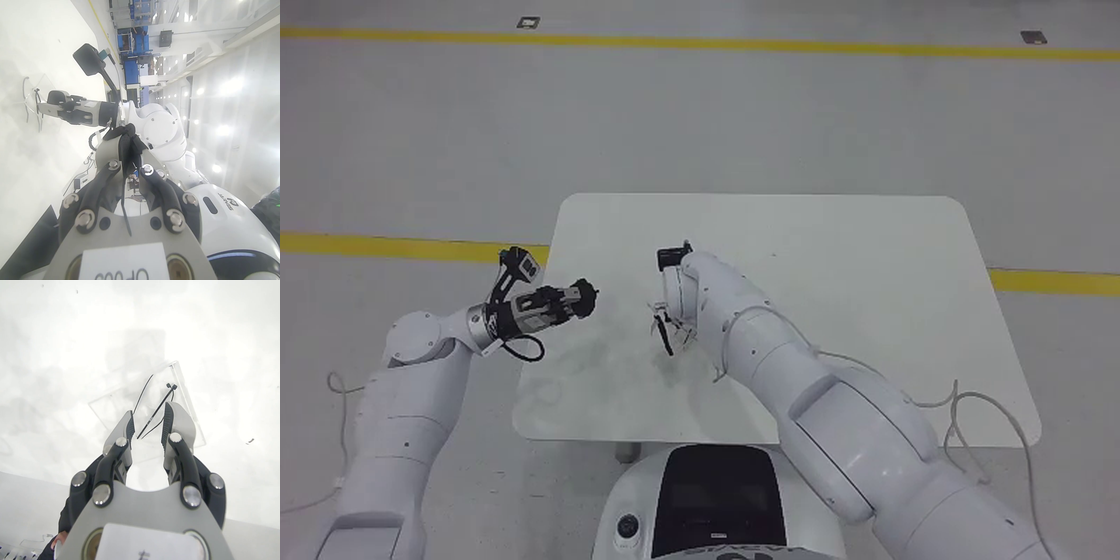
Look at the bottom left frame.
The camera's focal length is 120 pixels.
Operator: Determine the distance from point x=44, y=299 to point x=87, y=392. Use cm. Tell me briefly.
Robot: Estimated: 9.9 centimetres.
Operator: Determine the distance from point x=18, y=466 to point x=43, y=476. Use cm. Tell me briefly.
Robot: Estimated: 5.4 centimetres.
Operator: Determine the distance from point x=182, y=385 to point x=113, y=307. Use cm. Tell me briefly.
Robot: Estimated: 10.6 centimetres.
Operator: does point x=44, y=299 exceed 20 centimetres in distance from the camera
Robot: no
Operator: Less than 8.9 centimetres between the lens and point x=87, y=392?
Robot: no
